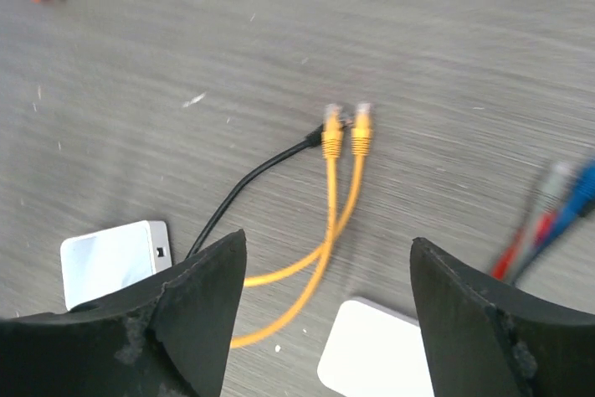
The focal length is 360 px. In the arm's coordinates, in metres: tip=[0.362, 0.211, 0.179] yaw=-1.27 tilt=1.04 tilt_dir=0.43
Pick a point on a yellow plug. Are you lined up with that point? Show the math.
Yellow plug: pixel (361, 134)
Going straight down, the gripper lands at: (367, 249)
Gap right in the image ≈ -0.002 m
Gap up in the image ≈ 0.094 m
Image right, in the arm's axes = (cos(yaw), sin(yaw)) = (cos(-1.27), sin(-1.27)) = (0.296, -0.955)
Image up, in the arm's axes = (-sin(yaw), cos(yaw)) = (0.955, 0.296)
Move = gap right × image right + gap up × image up = -0.002 × (0.296, -0.955) + 0.094 × (0.955, 0.296) = (0.089, 0.030) m
Target = tip + move = (0.362, 0.211) + (0.089, 0.030) = (0.451, 0.241) m
Length of the move = √(0.089² + 0.030²) = 0.094 m
Lined up (within 0.02 m)? 0.094 ≥ 0.02, so no
